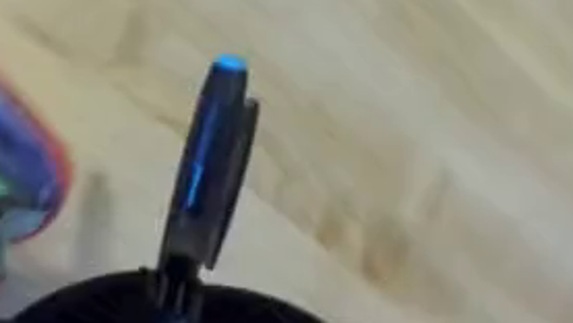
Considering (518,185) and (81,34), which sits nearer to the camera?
(81,34)

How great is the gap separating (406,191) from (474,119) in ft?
0.240

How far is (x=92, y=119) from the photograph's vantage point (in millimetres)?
367

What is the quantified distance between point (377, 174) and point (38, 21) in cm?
21.0

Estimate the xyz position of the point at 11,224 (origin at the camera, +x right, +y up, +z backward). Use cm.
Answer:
(-11.4, -2.6, -30.1)

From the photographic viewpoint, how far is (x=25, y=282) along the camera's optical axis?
0.336 meters

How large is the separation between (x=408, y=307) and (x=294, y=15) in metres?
0.181

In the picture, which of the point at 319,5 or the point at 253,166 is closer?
the point at 253,166

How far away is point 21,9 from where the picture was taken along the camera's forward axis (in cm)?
35.7

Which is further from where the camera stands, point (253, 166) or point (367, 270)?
point (367, 270)

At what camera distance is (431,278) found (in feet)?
1.528

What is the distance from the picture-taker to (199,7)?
40.9cm

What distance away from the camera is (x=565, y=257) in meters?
0.527

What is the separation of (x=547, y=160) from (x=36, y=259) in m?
0.344

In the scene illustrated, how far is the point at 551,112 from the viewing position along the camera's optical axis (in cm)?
53.8

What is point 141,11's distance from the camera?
0.391 m

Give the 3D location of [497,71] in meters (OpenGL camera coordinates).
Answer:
(0.131, 0.056, -0.517)
